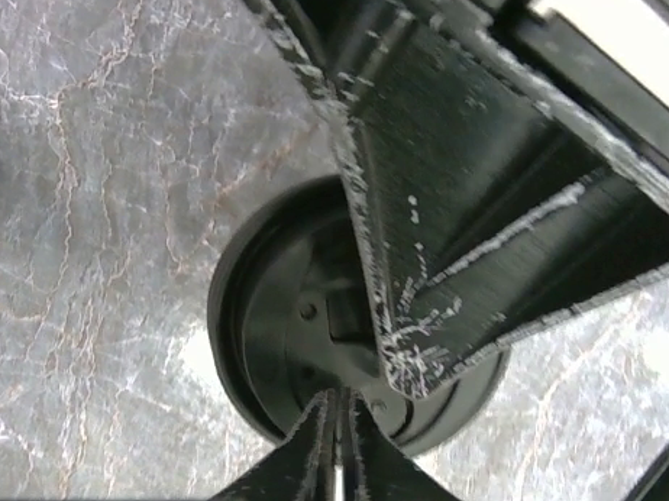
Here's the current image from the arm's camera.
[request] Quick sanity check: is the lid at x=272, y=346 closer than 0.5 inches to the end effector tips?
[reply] No.
